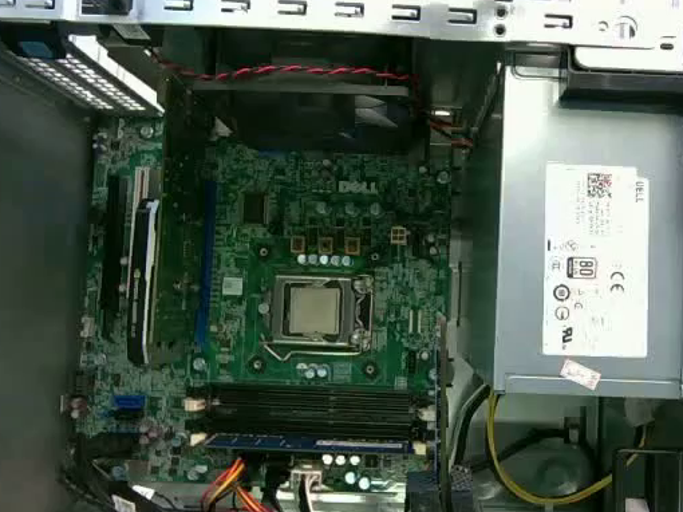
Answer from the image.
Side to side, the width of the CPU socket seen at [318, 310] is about 6.5 cm.
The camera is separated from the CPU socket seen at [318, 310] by 35.0 cm.
